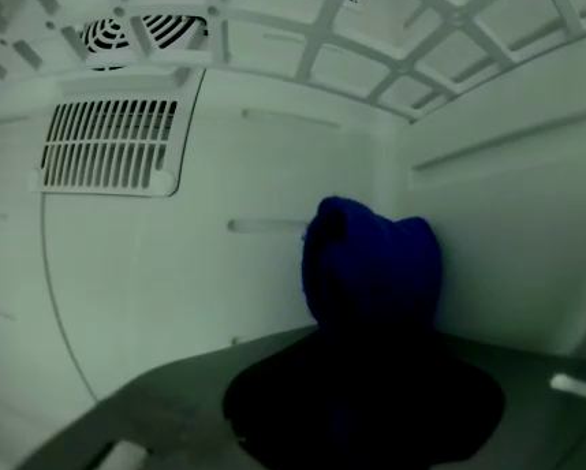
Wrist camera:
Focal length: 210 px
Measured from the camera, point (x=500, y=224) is 4.9 cm away.
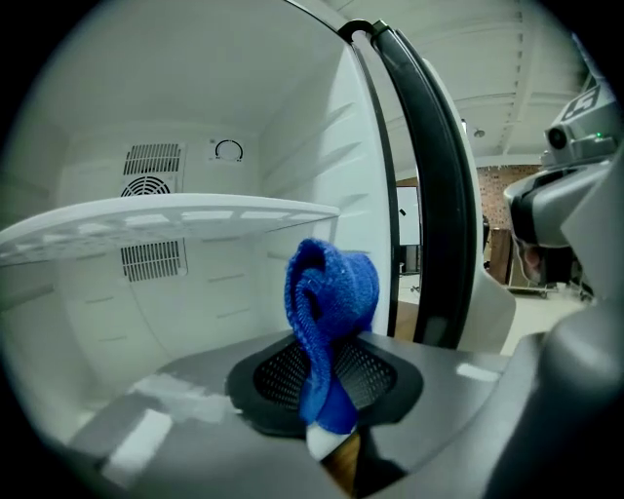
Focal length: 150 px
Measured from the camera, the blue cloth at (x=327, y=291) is 8.5 cm away.
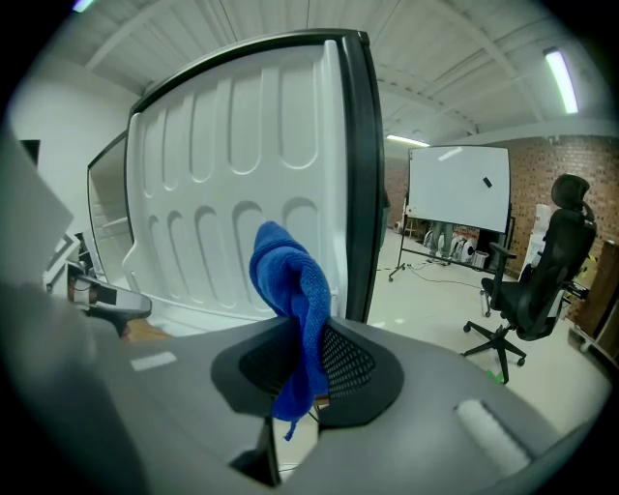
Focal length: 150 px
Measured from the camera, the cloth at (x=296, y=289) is 9.5 cm away.
